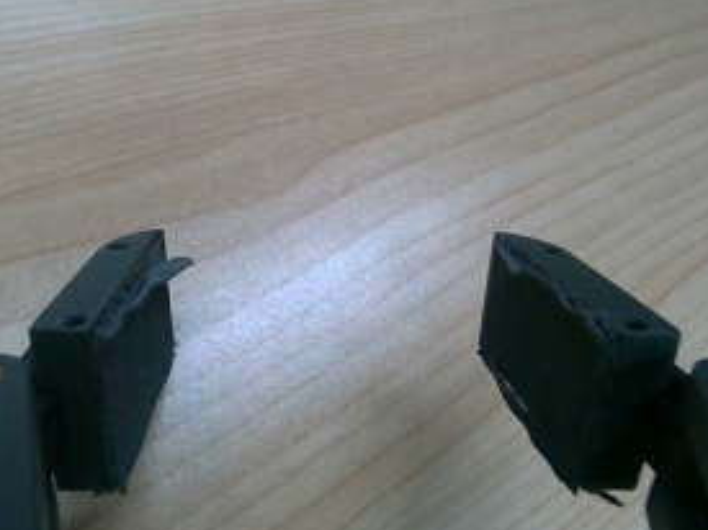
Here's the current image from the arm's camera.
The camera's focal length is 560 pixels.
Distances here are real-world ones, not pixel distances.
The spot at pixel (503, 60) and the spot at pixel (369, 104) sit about 6 cm from each other.
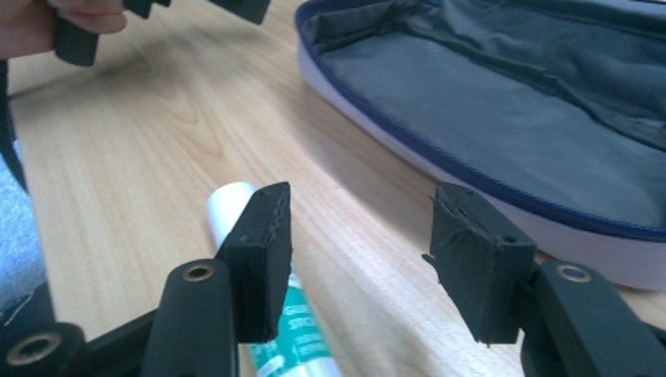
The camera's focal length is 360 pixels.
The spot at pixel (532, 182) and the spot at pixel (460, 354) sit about 8 cm from each other.
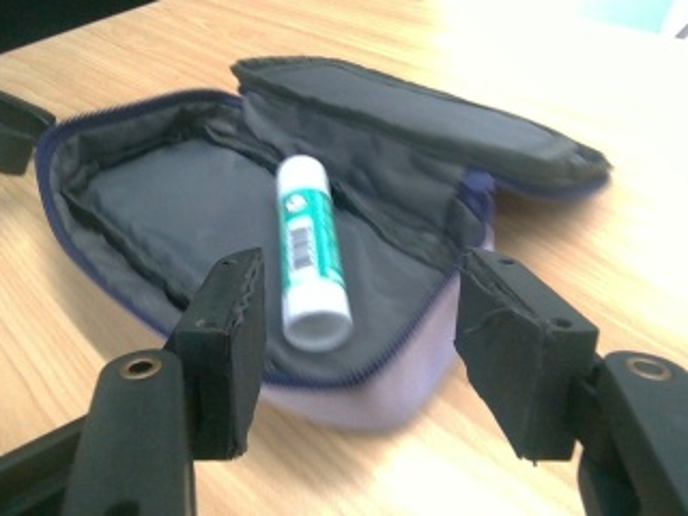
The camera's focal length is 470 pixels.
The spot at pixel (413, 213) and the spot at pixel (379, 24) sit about 28 cm from each other.
